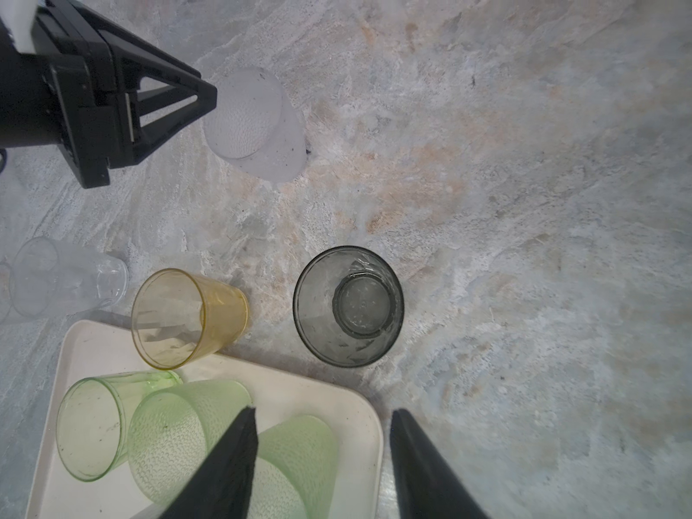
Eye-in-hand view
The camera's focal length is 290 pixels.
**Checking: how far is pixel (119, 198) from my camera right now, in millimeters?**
Roughly 351 mm.

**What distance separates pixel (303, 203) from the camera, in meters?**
Roughly 0.292 m.

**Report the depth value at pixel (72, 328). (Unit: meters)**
Roughly 0.325 m.

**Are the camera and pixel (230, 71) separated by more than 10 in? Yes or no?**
Yes.

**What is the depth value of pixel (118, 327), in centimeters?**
Roughly 31.1 cm.

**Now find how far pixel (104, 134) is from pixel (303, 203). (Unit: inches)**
Roughly 6.6 in.

